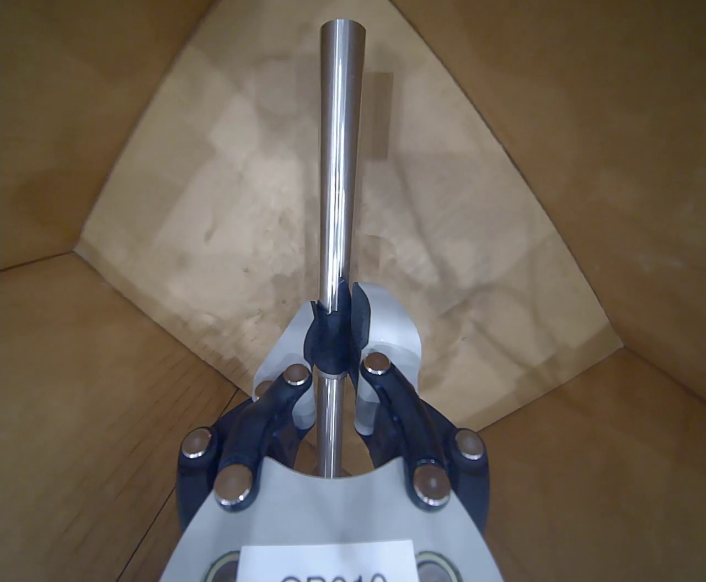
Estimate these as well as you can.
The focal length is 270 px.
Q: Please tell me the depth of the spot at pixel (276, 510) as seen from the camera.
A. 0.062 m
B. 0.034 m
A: A. 0.062 m
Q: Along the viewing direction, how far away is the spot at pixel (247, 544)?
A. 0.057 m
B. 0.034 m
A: A. 0.057 m
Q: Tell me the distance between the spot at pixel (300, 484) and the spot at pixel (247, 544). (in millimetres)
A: 15 mm.
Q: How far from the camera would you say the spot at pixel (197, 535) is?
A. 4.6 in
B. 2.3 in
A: B. 2.3 in
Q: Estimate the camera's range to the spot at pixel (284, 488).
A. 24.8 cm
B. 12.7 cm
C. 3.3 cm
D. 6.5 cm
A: D. 6.5 cm
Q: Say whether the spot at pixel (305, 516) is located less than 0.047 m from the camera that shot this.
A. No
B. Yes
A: A. No
